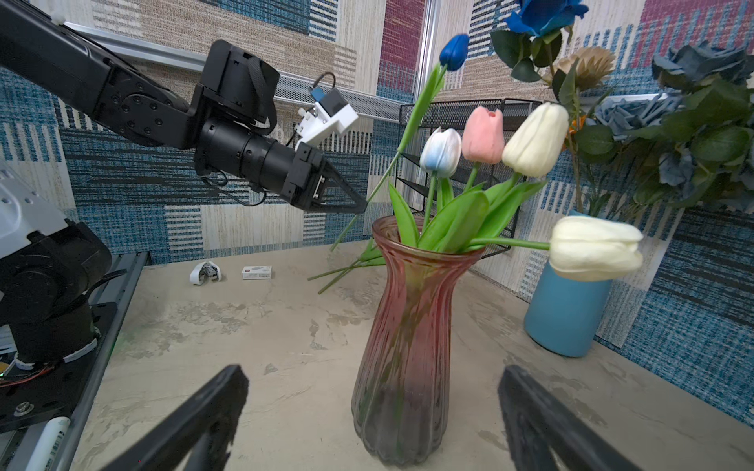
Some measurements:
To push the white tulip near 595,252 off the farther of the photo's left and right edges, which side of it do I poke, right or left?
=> Right.
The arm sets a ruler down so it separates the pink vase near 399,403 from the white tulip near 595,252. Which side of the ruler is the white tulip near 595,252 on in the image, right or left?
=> Right.
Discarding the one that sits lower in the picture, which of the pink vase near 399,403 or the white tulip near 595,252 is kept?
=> The white tulip.
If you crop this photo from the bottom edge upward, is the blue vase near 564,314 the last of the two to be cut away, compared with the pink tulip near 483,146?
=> No.
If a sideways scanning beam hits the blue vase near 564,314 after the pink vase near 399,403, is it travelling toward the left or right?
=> Right.
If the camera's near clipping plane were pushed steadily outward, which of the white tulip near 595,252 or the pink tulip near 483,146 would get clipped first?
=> The white tulip.
